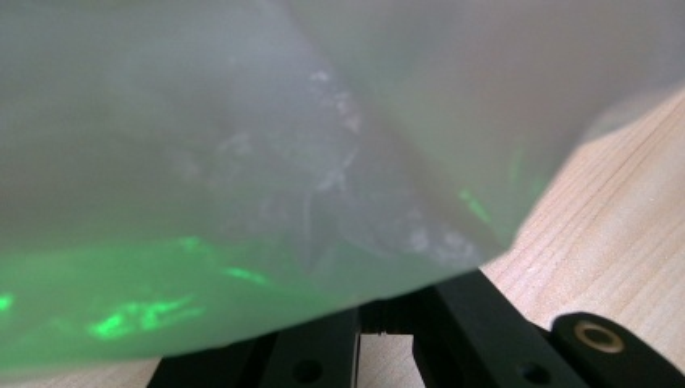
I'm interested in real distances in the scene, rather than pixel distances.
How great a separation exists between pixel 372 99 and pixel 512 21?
114 millimetres

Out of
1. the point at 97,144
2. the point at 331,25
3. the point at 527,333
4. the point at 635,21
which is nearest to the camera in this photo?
the point at 527,333

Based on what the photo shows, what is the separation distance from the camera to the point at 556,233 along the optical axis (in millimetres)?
135

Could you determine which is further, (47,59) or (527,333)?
(47,59)

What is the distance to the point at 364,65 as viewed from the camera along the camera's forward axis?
155 millimetres

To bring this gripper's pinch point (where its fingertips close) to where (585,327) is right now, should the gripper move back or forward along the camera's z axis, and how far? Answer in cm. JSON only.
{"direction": "back", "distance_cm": 5.8}

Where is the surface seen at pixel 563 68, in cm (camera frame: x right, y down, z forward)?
(11.6, -6.6, 18.4)

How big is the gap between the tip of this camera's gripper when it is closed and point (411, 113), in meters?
0.053

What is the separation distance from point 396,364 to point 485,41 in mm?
167

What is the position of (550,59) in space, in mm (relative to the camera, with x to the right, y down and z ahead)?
(111, -72, 186)

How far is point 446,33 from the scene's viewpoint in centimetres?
18.4

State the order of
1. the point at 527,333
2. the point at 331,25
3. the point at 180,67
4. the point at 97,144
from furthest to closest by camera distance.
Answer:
the point at 331,25 > the point at 180,67 > the point at 97,144 > the point at 527,333

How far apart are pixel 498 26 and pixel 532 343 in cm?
19.2

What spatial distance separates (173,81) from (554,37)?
199 millimetres

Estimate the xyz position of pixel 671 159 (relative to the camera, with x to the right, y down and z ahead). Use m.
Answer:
(0.153, -0.016, 0.162)

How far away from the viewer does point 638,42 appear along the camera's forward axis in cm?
20.5

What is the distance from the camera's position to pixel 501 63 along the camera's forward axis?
0.179 metres

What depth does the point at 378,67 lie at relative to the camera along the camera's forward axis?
0.156 metres

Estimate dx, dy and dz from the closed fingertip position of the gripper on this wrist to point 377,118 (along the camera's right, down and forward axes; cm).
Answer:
(0.4, -3.7, 2.5)

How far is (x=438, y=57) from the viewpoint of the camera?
6.88 inches

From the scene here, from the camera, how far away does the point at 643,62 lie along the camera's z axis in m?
0.196

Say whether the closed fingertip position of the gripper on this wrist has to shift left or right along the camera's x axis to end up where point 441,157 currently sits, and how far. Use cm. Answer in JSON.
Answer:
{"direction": "right", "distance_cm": 2.7}

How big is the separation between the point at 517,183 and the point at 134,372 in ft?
0.474

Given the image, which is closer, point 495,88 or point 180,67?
point 180,67

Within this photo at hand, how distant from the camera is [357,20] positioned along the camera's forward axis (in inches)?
6.87

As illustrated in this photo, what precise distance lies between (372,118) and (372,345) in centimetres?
8.3
